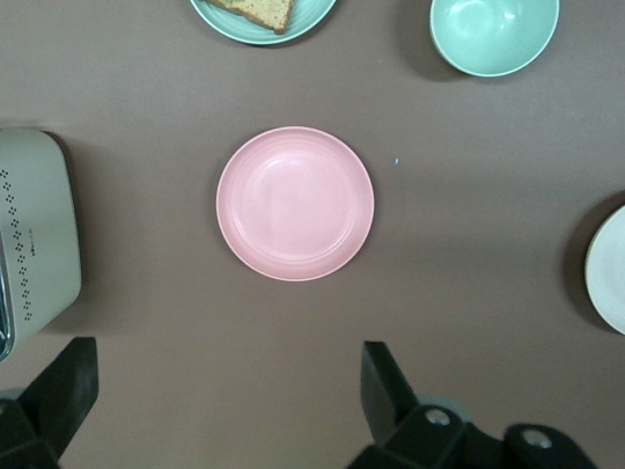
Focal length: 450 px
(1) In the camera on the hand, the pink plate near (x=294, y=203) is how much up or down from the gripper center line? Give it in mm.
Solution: Up: 15 mm
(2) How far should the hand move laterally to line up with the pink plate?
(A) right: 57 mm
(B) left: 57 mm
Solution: (A) right: 57 mm
